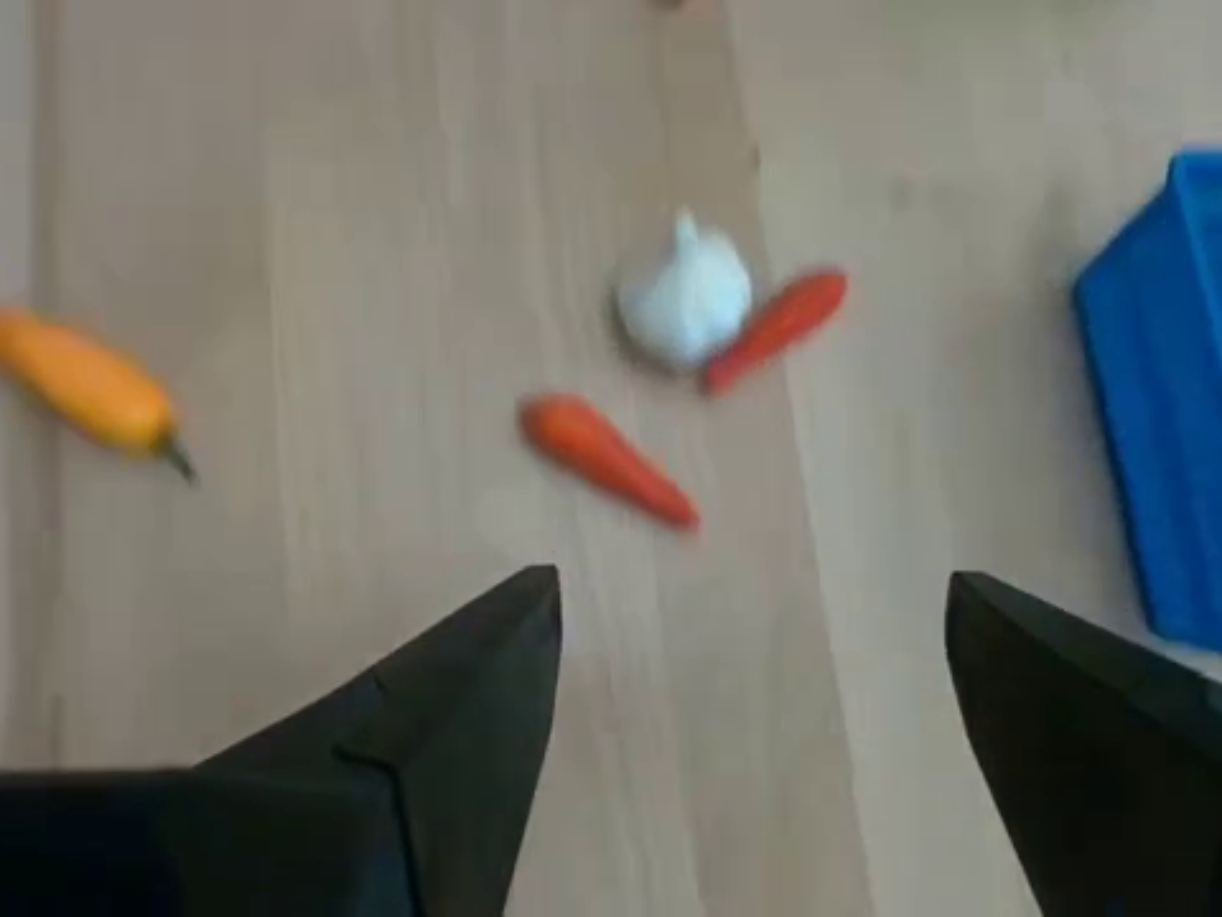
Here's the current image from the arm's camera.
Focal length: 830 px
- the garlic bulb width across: 1.4 inches
